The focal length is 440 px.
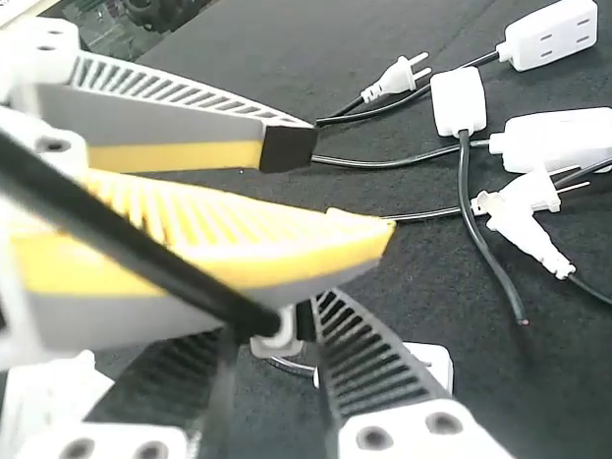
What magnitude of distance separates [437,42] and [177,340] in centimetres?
33.4

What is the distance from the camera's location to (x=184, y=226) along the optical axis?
6.8cm

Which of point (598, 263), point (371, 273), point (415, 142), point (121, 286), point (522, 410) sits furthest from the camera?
point (415, 142)

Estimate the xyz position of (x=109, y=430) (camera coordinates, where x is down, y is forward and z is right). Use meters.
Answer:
(0.033, 0.074, -0.032)

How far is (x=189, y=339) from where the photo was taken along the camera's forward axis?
0.097 m

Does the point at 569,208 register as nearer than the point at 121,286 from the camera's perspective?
No

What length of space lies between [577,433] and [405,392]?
116 millimetres

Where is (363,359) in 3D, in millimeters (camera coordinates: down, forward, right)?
(27, 95, 12)

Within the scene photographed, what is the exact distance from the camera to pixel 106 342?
0.067 metres

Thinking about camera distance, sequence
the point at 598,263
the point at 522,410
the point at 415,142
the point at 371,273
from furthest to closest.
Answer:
1. the point at 415,142
2. the point at 371,273
3. the point at 598,263
4. the point at 522,410

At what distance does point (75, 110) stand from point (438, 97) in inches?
9.11

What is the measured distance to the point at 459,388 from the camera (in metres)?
0.184

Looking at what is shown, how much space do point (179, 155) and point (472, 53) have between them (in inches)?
11.06

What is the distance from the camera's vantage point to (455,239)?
0.229 meters

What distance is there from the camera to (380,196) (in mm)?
266

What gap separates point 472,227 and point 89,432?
0.196m

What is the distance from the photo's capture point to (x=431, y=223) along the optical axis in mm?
241

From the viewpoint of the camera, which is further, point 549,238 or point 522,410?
point 549,238

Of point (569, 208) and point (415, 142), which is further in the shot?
point (415, 142)

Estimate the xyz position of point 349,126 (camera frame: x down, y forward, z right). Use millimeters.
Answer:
(-74, 321, 31)

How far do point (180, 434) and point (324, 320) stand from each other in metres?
0.044

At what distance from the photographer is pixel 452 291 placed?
211 millimetres

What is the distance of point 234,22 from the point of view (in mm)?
531
